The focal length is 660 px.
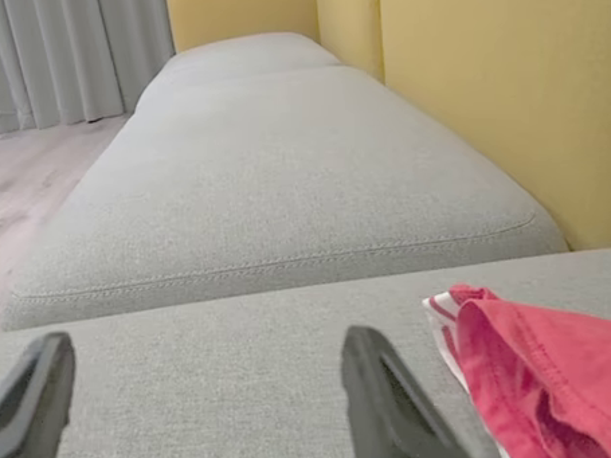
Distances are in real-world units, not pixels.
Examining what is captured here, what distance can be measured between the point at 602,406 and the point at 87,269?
492 mm

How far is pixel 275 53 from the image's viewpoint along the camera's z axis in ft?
6.67

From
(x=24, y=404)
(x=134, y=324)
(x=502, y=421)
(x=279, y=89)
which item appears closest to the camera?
(x=24, y=404)

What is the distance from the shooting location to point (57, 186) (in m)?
2.33

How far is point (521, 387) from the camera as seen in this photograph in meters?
0.26

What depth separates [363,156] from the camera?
77.5cm

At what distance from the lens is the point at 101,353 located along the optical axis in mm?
383

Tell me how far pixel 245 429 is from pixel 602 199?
45.9 cm

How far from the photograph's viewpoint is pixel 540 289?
1.381 ft

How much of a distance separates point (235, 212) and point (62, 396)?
576 millimetres

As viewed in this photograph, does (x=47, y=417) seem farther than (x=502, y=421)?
No

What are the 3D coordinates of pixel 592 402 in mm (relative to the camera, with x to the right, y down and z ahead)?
(95, 59, 234)

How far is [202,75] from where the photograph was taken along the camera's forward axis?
179.0 cm

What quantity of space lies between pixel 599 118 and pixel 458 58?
1.376 ft

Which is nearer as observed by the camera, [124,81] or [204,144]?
[204,144]

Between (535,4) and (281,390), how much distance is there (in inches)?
22.33

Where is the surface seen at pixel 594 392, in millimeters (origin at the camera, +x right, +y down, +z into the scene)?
(98, 57, 239)

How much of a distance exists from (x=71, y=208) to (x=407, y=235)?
405 millimetres

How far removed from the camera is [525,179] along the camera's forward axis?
772mm

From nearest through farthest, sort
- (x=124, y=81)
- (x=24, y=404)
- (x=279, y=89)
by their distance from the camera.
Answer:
(x=24, y=404)
(x=279, y=89)
(x=124, y=81)

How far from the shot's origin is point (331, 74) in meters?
1.40

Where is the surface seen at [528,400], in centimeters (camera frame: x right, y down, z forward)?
(8.2, 6.5, 25.6)

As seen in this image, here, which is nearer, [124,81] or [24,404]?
[24,404]
